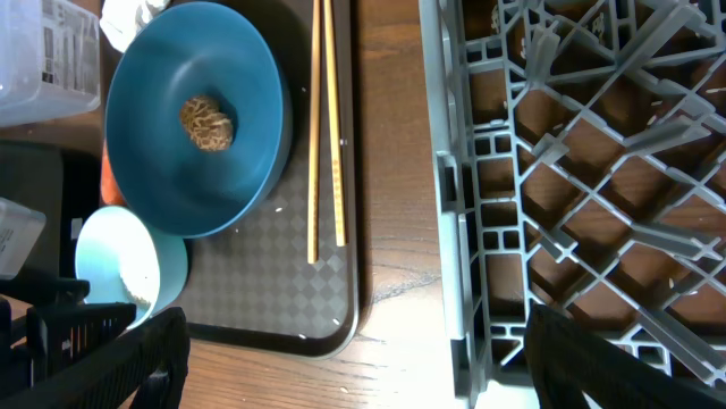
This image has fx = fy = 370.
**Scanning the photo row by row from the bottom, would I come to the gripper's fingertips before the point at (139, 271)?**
Yes.

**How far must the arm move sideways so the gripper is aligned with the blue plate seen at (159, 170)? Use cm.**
Left by 20.6 cm.

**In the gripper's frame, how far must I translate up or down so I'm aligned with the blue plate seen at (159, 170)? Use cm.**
Down by 5.5 cm.

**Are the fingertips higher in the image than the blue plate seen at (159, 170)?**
No.

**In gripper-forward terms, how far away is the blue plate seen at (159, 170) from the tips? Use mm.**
280 mm.

